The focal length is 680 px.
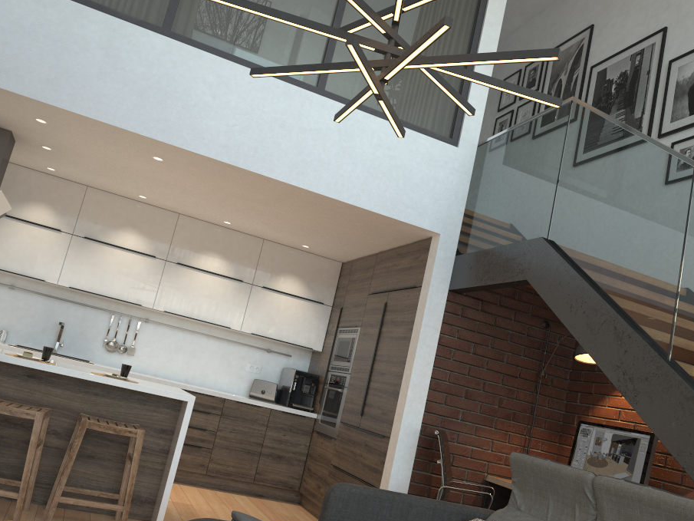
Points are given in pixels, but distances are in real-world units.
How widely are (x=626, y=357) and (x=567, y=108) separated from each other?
1844 mm

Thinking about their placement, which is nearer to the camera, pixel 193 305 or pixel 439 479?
pixel 439 479

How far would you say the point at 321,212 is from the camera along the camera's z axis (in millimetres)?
5284

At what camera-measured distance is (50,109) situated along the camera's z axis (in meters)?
4.32

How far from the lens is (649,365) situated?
10.2 ft

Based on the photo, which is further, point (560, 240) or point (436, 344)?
point (436, 344)

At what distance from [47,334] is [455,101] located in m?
5.09

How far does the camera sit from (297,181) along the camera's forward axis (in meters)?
4.76

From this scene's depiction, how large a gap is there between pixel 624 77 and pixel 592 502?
159 inches

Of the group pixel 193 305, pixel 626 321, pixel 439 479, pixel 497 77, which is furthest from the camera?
pixel 497 77

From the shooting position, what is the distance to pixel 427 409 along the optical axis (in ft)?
16.2

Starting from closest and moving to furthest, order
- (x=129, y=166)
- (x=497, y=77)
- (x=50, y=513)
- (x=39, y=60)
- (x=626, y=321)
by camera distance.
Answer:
1. (x=626, y=321)
2. (x=50, y=513)
3. (x=39, y=60)
4. (x=129, y=166)
5. (x=497, y=77)

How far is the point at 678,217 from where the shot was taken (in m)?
3.27

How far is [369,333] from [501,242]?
1.65m

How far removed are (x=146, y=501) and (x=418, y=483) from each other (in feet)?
6.16

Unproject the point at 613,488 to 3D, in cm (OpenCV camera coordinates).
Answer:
(113, 97, 291)

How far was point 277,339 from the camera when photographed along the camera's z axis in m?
6.72

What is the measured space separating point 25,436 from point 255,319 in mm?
2764

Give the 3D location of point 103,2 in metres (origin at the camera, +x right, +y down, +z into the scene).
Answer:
(-1.60, -1.69, 4.46)

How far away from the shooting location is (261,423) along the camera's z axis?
631cm

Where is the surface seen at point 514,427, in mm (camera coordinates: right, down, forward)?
(1278, 1267, 5184)

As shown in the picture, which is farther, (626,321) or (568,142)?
(568,142)

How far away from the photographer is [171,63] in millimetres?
4533
